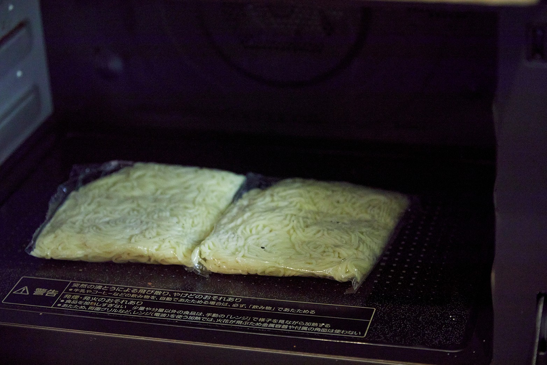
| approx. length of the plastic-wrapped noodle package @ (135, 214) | 17 centimetres |
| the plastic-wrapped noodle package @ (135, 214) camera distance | 87 centimetres |
